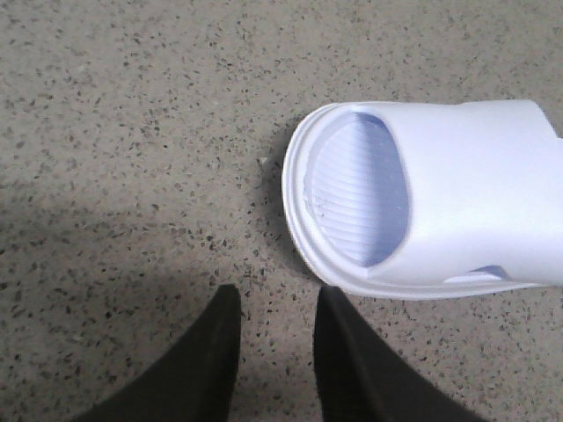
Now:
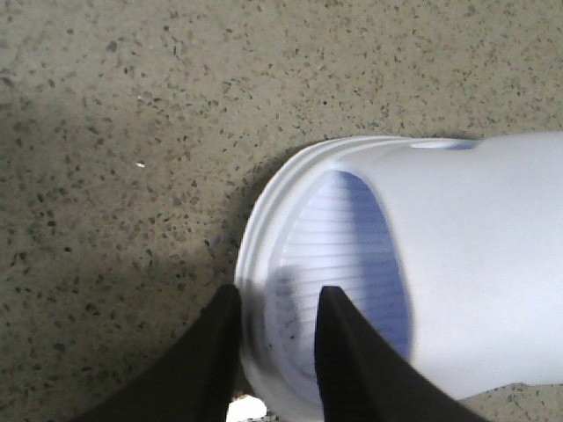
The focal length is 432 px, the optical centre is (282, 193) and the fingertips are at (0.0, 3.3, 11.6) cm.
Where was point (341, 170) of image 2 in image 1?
[360, 111]
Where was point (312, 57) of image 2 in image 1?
[340, 52]
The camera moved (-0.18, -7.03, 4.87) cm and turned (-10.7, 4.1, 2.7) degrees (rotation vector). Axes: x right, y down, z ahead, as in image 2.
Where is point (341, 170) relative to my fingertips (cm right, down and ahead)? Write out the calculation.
In image 1: (360, 111)
Lens distortion: small
Without the rotation = (360, 111) rotated by (10.7, -4.1, -2.7) degrees = (326, 22)
Disparity in y = 22 - 170 = -148 px
Pixels from centre = 22 - 193 = -171 px
Depth = (focal length * move down - pixels from centre * move ahead) / disparity = (432 * (-7.03) - (-171) * 4.87) / (-148) = (-3036.96 - (-832.77)) / (-148) = -2204.19 / (-148) = 14.9 cm
Right of the camera = (x - centre x) * depth / focal length = (341 - 282) * 14.9 / 432 = 2.0 cm
Down from the camera = (y - centre y) * depth / focal length = (170 - 193) * 14.9 / 432 = -0.8 cm
From the fingertips = (right, down, depth) - fingertips = (2.0, -0.8, 14.9) - (0.0, 3.3, 11.6) = (2.0, -4.1, 3.3) cm
Between the fingers? no
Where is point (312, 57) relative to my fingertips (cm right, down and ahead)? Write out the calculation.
In image 1: (340, 52)
Lens distortion: small
Without the rotation = (340, 52) rotated by (10.7, -4.1, -2.7) degrees = (303, -45)
Disparity in y = -45 - 57 = -102 px
Pixels from centre = -45 - 193 = -238 px
Depth = (focal length * move down - pixels from centre * move ahead) / disparity = (432 * (-7.03) - (-238) * 4.87) / (-102) = (-3036.96 - (-1159.06)) / (-102) = -1877.9 / (-102) = 18.4 cm
Right of the camera = (x - centre x) * depth / focal length = (312 - 282) * 18.4 / 432 = 1.3 cm
Down from the camera = (y - centre y) * depth / focal length = (57 - 193) * 18.4 / 432 = -5.8 cm
From the fingertips = (right, down, depth) - fingertips = (1.3, -5.8, 18.4) - (0.0, 3.3, 11.6) = (1.3, -9.1, 6.8) cm
Between the fingers? no
